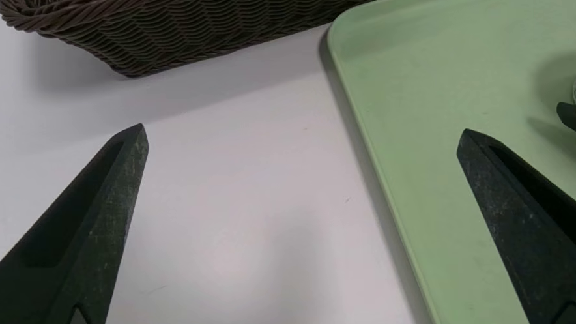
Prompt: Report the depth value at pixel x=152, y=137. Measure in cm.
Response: 31.1

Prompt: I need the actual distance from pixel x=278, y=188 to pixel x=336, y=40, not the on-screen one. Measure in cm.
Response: 12.9

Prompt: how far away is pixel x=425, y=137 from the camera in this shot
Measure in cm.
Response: 27.6

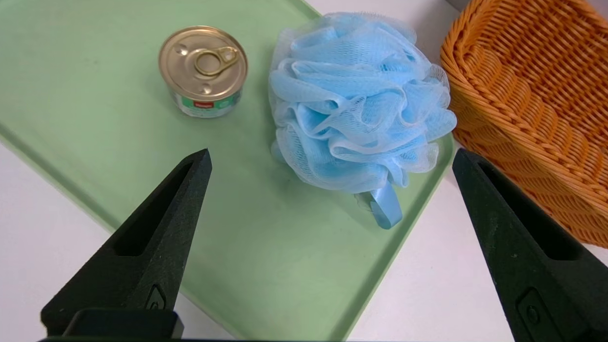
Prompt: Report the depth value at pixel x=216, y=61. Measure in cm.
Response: 24.5

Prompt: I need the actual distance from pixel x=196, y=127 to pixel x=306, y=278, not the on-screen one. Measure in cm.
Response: 15.1

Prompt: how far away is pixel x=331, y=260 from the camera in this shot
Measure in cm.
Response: 25.8

